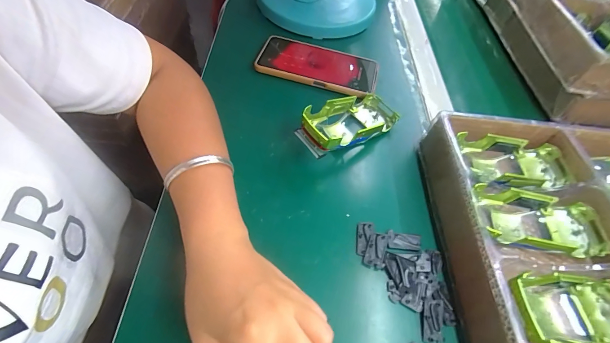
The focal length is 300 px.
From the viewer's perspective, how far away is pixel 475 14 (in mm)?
593

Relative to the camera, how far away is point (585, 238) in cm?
29.0

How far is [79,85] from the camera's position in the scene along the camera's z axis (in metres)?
0.23

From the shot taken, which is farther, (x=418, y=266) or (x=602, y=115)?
(x=602, y=115)

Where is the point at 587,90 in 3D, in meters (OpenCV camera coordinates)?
(0.357, -0.102, 0.375)

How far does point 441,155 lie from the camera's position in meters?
0.31

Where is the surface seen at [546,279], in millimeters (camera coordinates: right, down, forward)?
(201, 90, 247)

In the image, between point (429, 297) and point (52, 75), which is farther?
point (429, 297)

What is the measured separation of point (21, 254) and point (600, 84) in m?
0.60

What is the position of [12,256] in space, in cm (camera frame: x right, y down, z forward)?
(-19.0, 5.5, 19.3)

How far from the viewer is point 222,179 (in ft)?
0.83

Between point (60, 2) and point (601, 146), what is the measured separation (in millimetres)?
563

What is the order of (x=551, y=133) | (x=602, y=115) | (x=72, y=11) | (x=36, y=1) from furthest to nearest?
(x=602, y=115) → (x=551, y=133) → (x=72, y=11) → (x=36, y=1)

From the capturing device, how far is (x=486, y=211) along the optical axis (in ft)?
1.00

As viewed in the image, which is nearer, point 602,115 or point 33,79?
point 33,79

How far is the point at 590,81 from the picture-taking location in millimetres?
364

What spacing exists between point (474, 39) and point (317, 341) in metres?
0.65

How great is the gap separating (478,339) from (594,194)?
195 millimetres

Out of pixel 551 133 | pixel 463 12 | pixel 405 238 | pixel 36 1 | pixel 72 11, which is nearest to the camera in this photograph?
pixel 36 1

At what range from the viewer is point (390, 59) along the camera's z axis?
1.527 ft

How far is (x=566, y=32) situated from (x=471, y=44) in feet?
0.75

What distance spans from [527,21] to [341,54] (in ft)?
0.97

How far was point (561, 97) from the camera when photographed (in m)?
0.40
